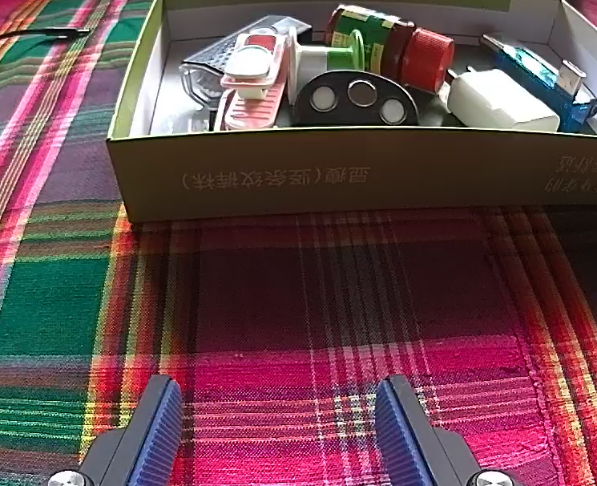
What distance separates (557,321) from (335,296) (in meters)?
0.07

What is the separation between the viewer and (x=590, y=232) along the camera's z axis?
0.17 metres

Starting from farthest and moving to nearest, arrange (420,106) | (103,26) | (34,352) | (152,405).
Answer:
(103,26) > (420,106) > (34,352) > (152,405)

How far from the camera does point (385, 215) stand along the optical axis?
0.17m

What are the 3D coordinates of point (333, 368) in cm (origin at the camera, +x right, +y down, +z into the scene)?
(1.0, 3.4, 13.1)

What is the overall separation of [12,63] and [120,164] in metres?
0.18

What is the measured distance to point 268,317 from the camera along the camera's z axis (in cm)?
14.2

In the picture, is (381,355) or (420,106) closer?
(381,355)

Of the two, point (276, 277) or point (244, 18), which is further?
point (244, 18)

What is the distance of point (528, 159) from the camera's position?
155mm

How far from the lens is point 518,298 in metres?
0.15

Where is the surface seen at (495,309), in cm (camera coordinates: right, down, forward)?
(6.2, 2.0, 14.5)

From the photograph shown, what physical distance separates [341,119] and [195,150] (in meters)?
0.06

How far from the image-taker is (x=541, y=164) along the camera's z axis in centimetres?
15.7

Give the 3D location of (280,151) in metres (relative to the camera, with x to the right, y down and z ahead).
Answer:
(-0.005, -0.027, 0.145)

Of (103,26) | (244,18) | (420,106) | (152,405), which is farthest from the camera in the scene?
(103,26)

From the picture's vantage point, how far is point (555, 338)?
0.14 m

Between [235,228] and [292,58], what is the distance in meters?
0.07

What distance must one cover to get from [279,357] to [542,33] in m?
0.27

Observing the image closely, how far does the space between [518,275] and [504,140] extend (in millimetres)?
45

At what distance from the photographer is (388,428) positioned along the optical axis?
101 mm

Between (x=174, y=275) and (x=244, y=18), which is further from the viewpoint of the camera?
(x=244, y=18)

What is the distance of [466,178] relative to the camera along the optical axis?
0.522 feet
